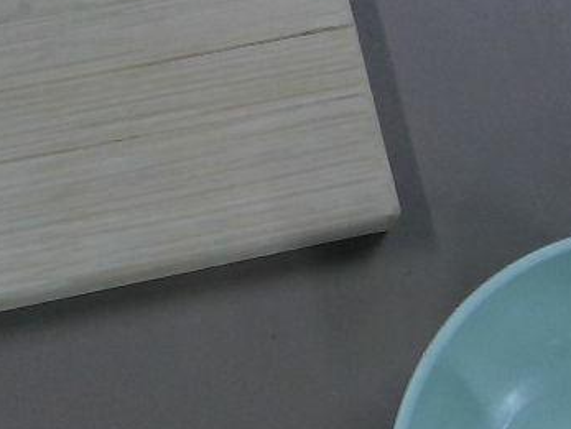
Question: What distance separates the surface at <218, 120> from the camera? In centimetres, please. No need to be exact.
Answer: Approx. 23 centimetres

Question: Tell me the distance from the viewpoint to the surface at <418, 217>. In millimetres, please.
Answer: Approx. 240 millimetres

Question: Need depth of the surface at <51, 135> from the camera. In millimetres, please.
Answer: Approx. 227 millimetres

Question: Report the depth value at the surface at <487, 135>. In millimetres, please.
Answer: Approx. 247 millimetres

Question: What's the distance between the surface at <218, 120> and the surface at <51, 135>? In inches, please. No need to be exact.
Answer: Approx. 2 inches

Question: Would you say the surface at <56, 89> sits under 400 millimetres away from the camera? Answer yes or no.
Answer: Yes

